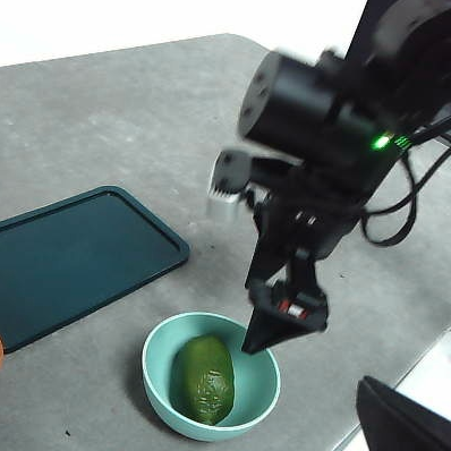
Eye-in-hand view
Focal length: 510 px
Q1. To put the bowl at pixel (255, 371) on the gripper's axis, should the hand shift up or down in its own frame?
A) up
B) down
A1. B

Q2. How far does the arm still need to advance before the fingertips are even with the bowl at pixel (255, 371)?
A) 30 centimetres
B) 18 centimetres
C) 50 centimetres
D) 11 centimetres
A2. A

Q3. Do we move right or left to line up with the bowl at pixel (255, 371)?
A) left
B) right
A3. B

